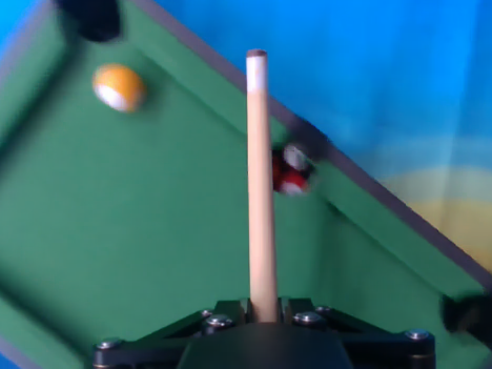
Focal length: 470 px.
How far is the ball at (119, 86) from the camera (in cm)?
28.4
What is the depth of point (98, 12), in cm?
30.7
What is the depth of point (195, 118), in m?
0.299
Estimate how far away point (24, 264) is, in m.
0.308
